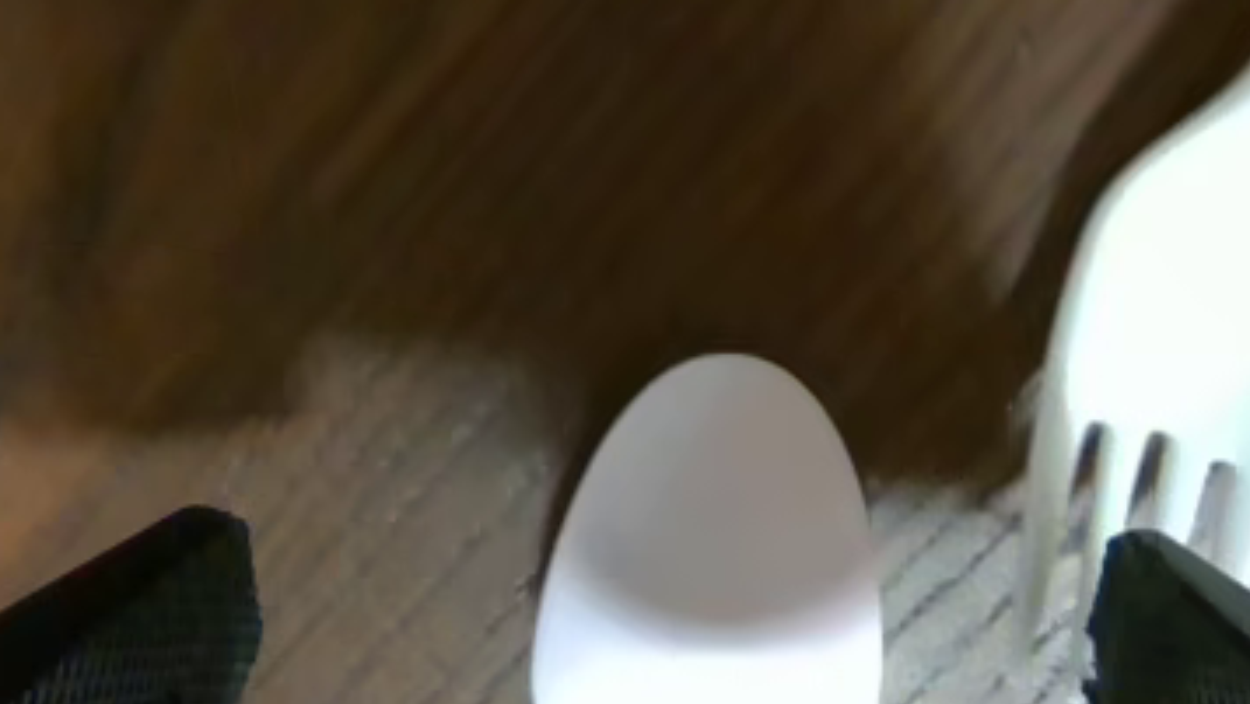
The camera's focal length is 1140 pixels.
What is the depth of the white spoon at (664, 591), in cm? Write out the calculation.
Real size ≈ 3.4 cm
Opposite edges: (544, 591), (877, 591)
Size in pixels = 877 - 544 = 333 px
Depth = focal length × real size / size in pixels = 1140 × 3.4 / 333 = 11.6 cm
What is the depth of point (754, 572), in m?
0.114
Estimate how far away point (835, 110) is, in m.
0.106
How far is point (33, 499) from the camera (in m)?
0.119
